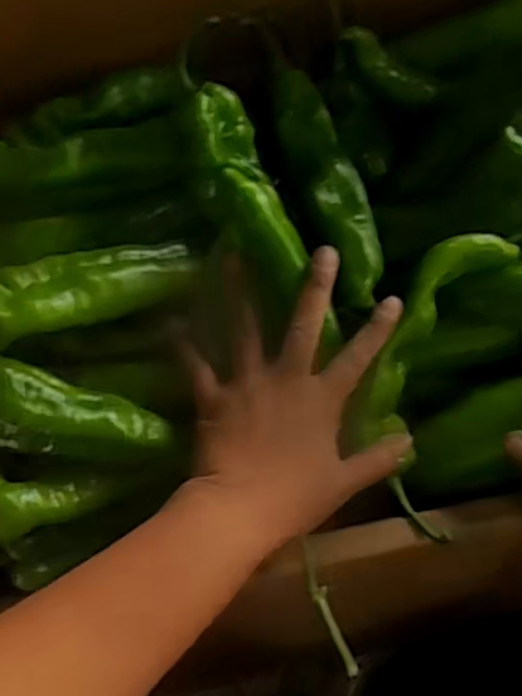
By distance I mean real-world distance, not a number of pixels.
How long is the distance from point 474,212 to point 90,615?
1.066 feet

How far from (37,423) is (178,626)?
0.134m

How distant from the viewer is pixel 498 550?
0.444 m

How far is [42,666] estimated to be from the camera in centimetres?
31.6

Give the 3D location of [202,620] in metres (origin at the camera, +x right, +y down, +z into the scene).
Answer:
(-0.030, 0.139, 0.349)

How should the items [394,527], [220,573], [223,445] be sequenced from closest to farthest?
[220,573] → [223,445] → [394,527]

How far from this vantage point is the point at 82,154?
0.454 m

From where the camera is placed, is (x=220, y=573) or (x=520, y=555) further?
(x=520, y=555)

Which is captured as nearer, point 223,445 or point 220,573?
point 220,573

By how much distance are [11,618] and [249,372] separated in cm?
18.1

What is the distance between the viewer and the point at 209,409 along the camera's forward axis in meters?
0.414

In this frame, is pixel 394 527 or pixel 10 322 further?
pixel 394 527

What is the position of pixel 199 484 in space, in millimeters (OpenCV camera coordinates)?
(-34, 75, 381)

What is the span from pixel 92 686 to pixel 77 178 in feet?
0.987

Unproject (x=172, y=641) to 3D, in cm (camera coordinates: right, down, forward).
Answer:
(-4.4, 14.6, 34.1)

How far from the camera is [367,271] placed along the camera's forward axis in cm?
44.3

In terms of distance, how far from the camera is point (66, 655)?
321mm

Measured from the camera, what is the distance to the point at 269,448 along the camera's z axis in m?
0.384

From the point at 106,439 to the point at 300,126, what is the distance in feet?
0.780

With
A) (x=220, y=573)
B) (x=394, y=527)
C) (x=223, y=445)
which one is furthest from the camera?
(x=394, y=527)

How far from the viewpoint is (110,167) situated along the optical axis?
1.504ft

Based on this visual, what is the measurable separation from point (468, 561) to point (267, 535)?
15.6cm

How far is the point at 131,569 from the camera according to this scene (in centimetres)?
35.0
